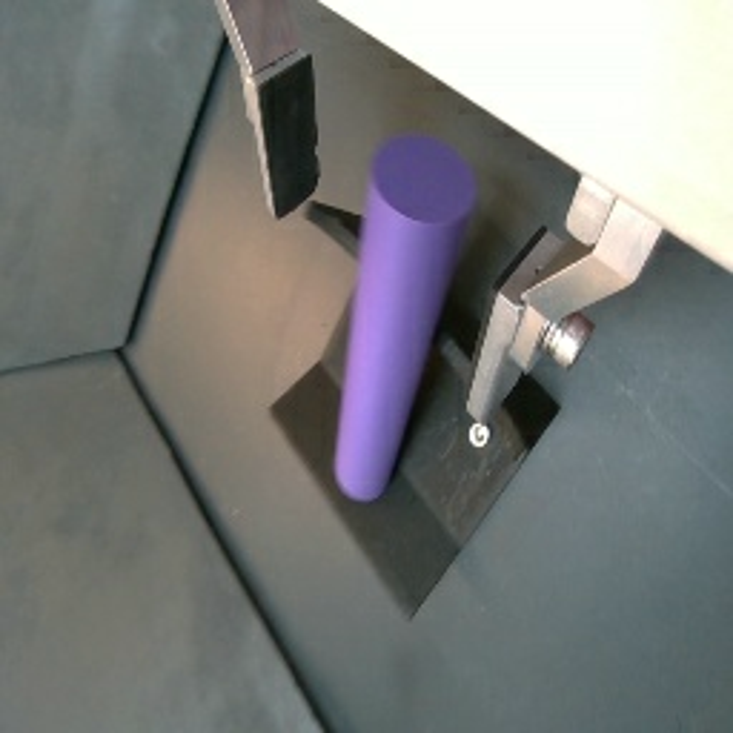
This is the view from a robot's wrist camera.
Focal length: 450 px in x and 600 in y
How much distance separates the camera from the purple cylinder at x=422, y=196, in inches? The depth is 5 in.
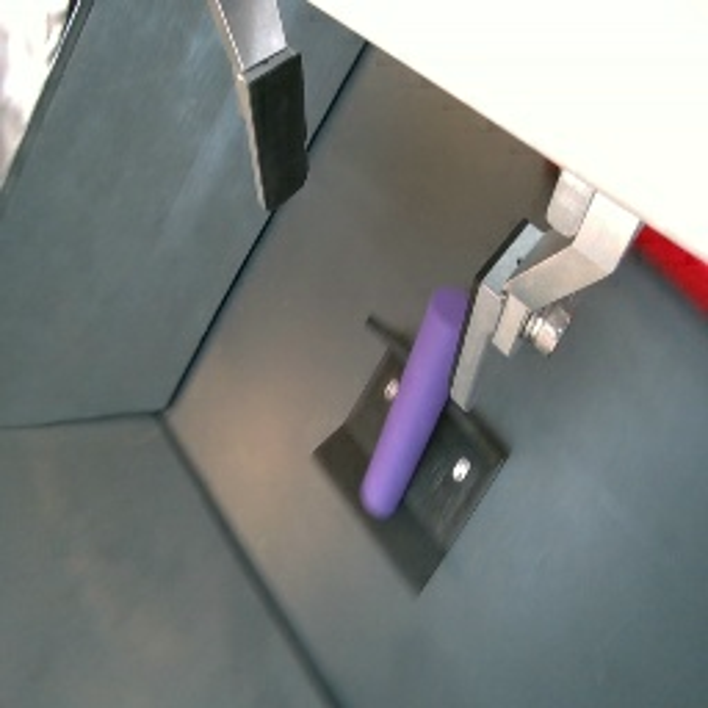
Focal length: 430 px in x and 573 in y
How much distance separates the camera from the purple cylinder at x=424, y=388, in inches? The depth is 11 in.
